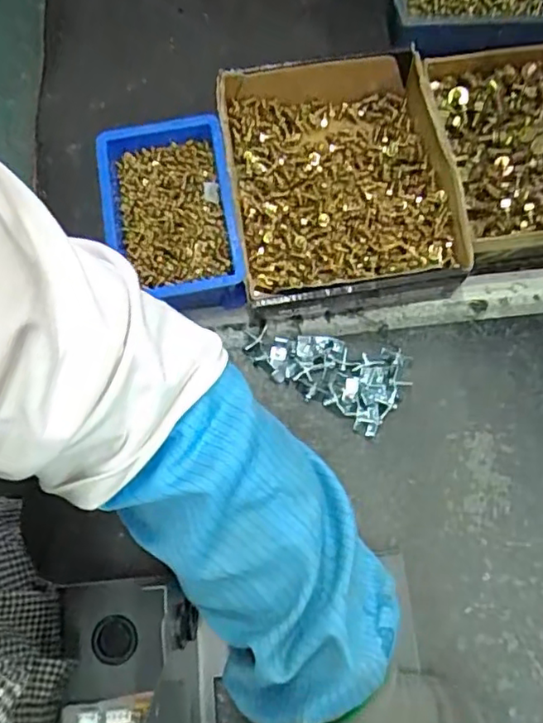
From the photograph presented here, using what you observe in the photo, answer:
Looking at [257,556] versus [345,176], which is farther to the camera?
[345,176]

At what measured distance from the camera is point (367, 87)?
0.474 metres

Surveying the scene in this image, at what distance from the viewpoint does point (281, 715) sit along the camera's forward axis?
0.997 feet

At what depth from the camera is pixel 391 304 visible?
463 millimetres

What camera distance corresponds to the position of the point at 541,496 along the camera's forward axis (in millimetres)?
427

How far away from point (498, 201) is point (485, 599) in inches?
11.85

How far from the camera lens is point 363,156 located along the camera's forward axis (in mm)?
483

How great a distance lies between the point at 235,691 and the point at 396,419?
21.4cm

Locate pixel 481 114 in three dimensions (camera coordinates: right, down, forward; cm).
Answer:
(17.1, -20.2, 47.7)

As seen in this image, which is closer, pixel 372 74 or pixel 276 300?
pixel 276 300

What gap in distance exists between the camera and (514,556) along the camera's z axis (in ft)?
1.370

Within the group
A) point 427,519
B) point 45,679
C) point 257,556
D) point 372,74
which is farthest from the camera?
point 372,74

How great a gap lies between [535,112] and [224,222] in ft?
0.929

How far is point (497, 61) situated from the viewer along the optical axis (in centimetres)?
49.4

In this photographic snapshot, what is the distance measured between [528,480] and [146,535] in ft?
0.922

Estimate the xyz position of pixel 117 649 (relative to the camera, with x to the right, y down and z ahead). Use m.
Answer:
(-0.101, 0.190, 0.388)

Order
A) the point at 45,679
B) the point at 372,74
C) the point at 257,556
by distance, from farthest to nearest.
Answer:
the point at 372,74 > the point at 45,679 > the point at 257,556

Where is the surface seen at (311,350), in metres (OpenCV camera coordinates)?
(0.031, -0.009, 0.445)

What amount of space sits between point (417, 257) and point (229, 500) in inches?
10.14

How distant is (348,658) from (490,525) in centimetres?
18.3

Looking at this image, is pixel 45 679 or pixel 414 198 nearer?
pixel 45 679

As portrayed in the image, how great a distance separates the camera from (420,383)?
45.2 centimetres

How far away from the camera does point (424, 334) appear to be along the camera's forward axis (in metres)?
0.462
